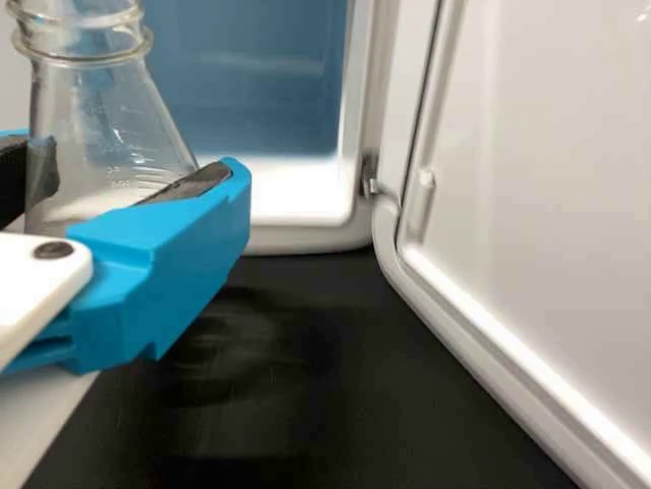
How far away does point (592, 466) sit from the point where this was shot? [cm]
17.6
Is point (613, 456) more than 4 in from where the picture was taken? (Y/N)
Y
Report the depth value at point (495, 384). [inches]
8.7
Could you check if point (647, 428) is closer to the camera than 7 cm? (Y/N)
N
